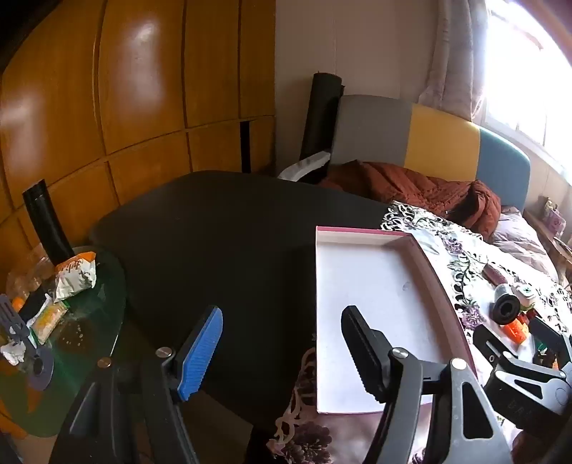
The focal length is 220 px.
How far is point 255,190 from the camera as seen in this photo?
1.934ft

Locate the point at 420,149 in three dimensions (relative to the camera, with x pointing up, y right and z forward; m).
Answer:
(0.462, 0.637, 0.784)

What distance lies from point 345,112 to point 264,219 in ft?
2.792

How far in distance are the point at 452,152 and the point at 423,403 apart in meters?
1.034

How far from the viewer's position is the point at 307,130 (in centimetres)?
111.0

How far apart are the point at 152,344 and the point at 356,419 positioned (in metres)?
0.250

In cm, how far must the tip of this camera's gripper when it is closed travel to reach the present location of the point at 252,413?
13.5

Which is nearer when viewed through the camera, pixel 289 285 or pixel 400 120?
pixel 289 285

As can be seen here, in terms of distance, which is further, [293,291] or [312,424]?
[293,291]

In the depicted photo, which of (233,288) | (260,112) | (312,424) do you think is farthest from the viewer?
(260,112)

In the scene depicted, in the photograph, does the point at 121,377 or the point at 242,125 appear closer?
the point at 121,377

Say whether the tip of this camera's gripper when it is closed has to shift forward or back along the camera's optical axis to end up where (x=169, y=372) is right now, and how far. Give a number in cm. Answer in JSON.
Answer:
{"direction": "back", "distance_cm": 6.7}

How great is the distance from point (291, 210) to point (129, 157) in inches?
24.49

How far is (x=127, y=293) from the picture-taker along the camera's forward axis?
11.54 inches

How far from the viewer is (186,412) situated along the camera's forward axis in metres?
0.165

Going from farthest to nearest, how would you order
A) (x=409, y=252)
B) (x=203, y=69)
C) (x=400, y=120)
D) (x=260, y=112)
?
(x=260, y=112)
(x=400, y=120)
(x=203, y=69)
(x=409, y=252)

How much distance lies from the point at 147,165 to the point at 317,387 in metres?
0.872

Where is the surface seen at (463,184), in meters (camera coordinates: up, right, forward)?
(0.265, 0.740, 0.639)

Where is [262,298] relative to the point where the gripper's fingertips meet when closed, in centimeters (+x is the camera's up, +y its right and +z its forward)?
(-3.1, -2.4, 16.1)

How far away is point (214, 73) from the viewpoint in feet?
2.460

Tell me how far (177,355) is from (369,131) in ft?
3.666

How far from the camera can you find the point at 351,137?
942mm

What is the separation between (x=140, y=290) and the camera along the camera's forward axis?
0.299 meters

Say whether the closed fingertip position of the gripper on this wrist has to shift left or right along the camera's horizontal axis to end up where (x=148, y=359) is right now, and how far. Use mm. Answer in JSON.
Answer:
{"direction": "left", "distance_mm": 49}

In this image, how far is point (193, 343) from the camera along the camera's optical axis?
0.079 meters

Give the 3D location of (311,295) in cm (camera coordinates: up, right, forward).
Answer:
(-6.3, 4.2, 29.3)

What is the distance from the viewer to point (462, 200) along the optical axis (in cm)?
59.7
